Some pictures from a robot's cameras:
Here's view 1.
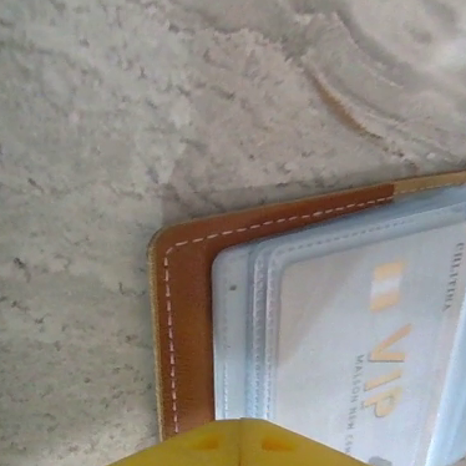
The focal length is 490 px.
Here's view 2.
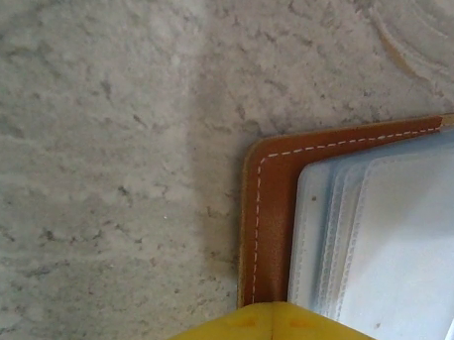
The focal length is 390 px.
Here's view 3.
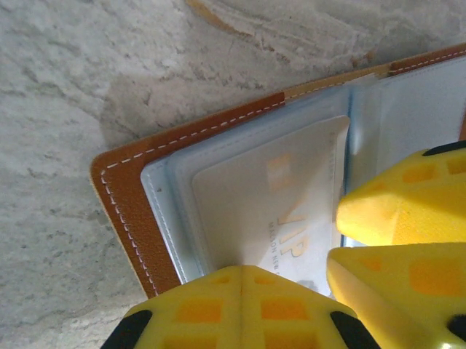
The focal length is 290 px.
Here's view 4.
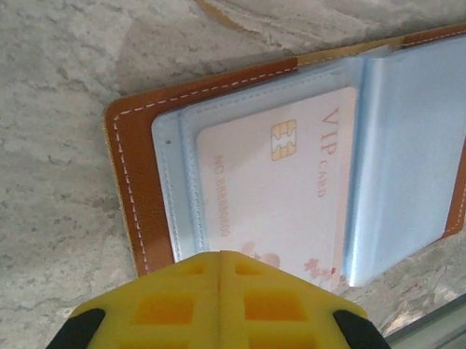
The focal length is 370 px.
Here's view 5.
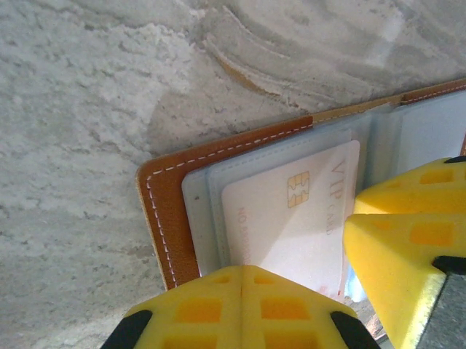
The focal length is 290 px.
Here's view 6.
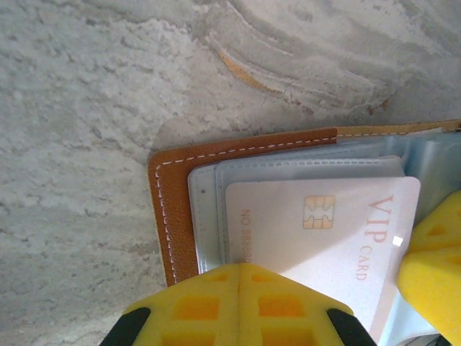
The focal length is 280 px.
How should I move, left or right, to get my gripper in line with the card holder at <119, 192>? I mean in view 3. Left
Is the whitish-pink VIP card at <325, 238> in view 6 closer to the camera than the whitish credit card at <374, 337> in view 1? Yes
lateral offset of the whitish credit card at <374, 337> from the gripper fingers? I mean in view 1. 31 mm right
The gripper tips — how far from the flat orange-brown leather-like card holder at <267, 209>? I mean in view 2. 31 mm
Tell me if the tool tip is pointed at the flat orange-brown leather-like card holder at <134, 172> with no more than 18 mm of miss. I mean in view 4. No
